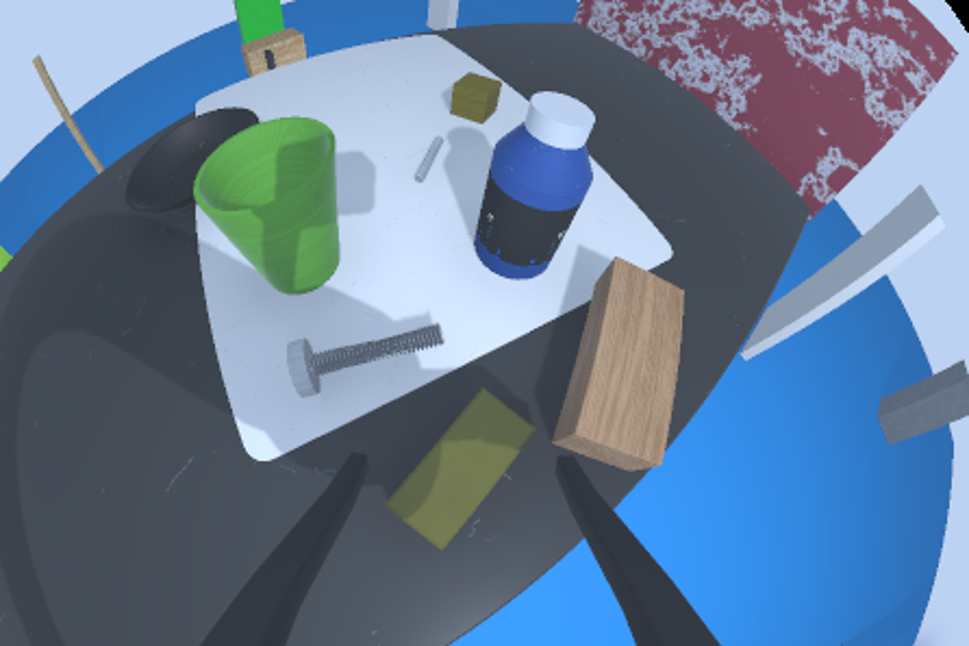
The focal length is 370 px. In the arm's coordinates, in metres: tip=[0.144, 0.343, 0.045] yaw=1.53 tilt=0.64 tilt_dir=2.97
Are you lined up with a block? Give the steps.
Block: pixel (461, 468)
Spot straight below the gripper: (460, 468)
Gap right in the image ~ 0.001 m
Gap up in the image ~ 0.000 m
Image right, in the arm's axes = (cos(yaw), sin(yaw)) = (cos(1.53), sin(1.53)) = (0.041, 0.999)
Image up, in the arm's axes = (-sin(yaw), cos(yaw)) = (-0.999, 0.041)
Move = gap right * image right + gap up * image up = 0.001 * (0.041, 0.999) + 0.000 * (-0.999, 0.041) = (0.000, 0.001) m
Target = tip + move = (0.144, 0.343) + (0.000, 0.001) = (0.144, 0.344) m
Length of the move = sqrt(0.000**2 + 0.001**2) = 0.001 m
Lined up (within 0.02 m)? 0.001 < 0.02, so yes
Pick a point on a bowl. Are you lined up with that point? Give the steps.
Bowl: pixel (181, 159)
Spot straight below the gripper: (460, 468)
Gap right in the image ~ -0.260 m
Gap up in the image ~ 0.232 m
Image right, in the arm's axes = (cos(yaw), sin(yaw)) = (cos(1.53), sin(1.53)) = (0.041, 0.999)
Image up, in the arm's axes = (-sin(yaw), cos(yaw)) = (-0.999, 0.041)
Move = gap right * image right + gap up * image up = -0.260 * (0.041, 0.999) + 0.232 * (-0.999, 0.041) = (-0.242, -0.250) m
Target = tip + move = (0.144, 0.343) + (-0.242, -0.250) = (-0.098, 0.093) m
Length of the move = sqrt((-0.242)**2 + (-0.250)**2) = 0.348 m
Lined up (within 0.02 m)? 0.348 >= 0.02, so no
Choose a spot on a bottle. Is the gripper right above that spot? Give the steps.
Bottle: pixel (535, 188)
Spot straight below the gripper: (460, 468)
Gap right in the image ~ 0.027 m
Gap up in the image ~ 0.115 m
Image right, in the arm's axes = (cos(yaw), sin(yaw)) = (cos(1.53), sin(1.53)) = (0.041, 0.999)
Image up, in the arm's axes = (-sin(yaw), cos(yaw)) = (-0.999, 0.041)
Move = gap right * image right + gap up * image up = 0.027 * (0.041, 0.999) + 0.115 * (-0.999, 0.041) = (-0.114, 0.032) m
Target = tip + move = (0.144, 0.343) + (-0.114, 0.032) = (0.030, 0.375) m
Length of the move = sqrt((-0.114)**2 + 0.032**2) = 0.118 m
Lined up (within 0.02 m)? 0.118 >= 0.02, so no
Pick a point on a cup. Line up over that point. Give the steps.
Cup: pixel (287, 222)
Spot straight below the gripper: (460, 468)
Gap right in the image ~ -0.081 m
Gap up in the image ~ 0.091 m
Image right, in the arm's axes = (cos(yaw), sin(yaw)) = (cos(1.53), sin(1.53)) = (0.041, 0.999)
Image up, in the arm's axes = (-sin(yaw), cos(yaw)) = (-0.999, 0.041)
Move = gap right * image right + gap up * image up = -0.081 * (0.041, 0.999) + 0.091 * (-0.999, 0.041) = (-0.094, -0.077) m
Target = tip + move = (0.144, 0.343) + (-0.094, -0.077) = (0.050, 0.266) m
Length of the move = sqrt((-0.094)**2 + (-0.077)**2) = 0.122 m
Lined up before the move (within 0.02 m)? 0.122 >= 0.02, so no
